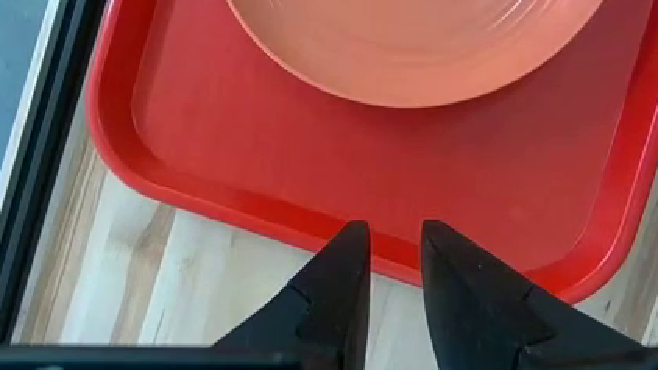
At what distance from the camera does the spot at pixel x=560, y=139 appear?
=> roughly 304 mm
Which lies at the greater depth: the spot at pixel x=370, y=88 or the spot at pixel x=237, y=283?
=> the spot at pixel x=237, y=283
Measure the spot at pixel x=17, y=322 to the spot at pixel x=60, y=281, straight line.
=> roughly 46 mm
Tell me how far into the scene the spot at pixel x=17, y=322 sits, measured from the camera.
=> roughly 381 mm
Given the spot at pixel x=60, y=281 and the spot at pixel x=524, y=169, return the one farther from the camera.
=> the spot at pixel x=60, y=281
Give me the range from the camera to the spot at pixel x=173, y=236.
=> roughly 356 mm
